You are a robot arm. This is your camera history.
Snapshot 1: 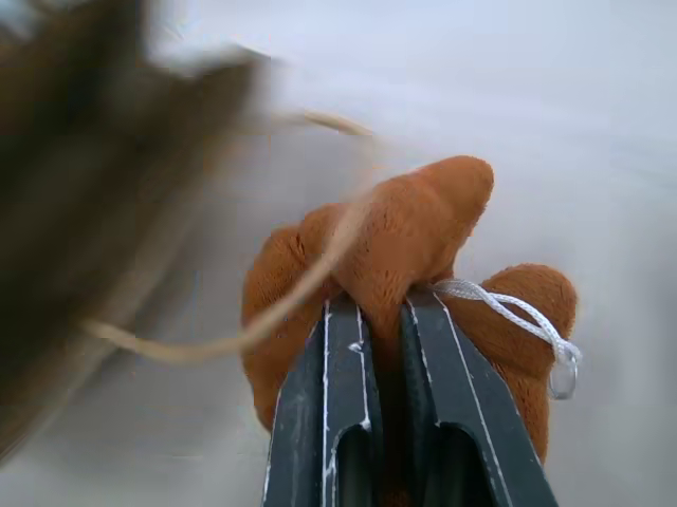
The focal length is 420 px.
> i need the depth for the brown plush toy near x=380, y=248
8.6 centimeters
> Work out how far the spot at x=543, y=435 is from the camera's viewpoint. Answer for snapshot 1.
8.4 centimeters
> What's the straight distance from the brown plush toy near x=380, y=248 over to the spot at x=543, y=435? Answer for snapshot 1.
5.1 centimeters
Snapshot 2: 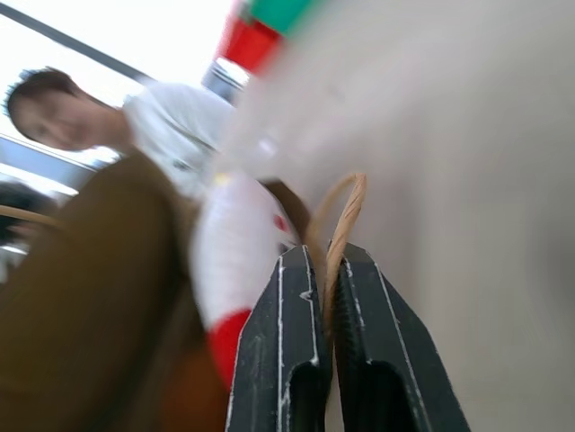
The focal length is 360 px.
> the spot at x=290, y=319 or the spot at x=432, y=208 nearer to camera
The spot at x=290, y=319
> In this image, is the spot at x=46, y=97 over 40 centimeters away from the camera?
Yes
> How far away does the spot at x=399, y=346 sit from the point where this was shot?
6.0 centimeters
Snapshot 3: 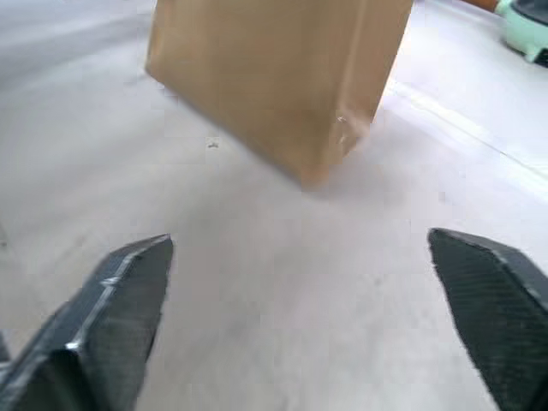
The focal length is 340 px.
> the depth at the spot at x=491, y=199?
24.3 centimeters
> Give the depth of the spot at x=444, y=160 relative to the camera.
26.8 centimeters
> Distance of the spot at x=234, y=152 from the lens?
24.1 centimeters
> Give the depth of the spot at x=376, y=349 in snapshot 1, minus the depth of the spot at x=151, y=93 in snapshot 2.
-87.3 centimeters
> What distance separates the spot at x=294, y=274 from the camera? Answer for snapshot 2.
7.3 centimeters
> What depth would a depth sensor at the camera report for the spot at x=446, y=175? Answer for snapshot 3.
25.7 centimeters
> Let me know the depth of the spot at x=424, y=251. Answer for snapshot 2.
14.8 centimeters
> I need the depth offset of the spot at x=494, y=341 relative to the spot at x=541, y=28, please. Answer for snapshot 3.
-31.7 centimeters
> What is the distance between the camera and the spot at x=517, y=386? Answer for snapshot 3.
6.5 centimeters
